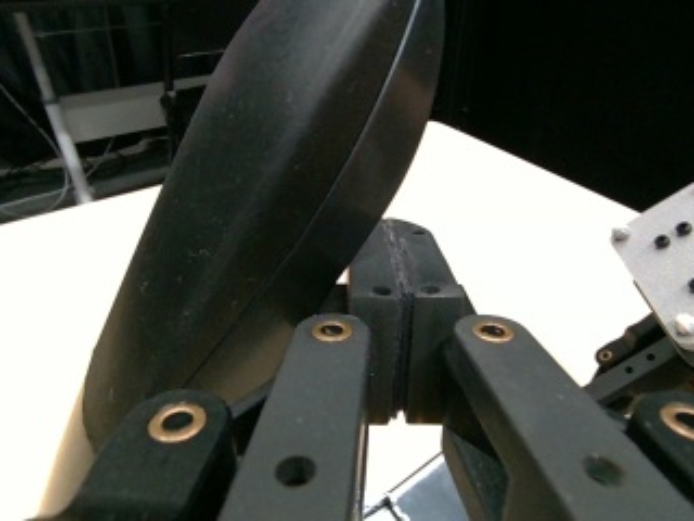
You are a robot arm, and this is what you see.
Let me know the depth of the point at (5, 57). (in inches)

60.9 inches

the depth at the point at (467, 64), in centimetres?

131.6 centimetres

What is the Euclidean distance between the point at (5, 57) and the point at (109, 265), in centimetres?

163.0 centimetres

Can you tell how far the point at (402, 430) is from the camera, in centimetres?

26.7 centimetres

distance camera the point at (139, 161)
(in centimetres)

193.2 centimetres

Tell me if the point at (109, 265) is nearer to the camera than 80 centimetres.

yes

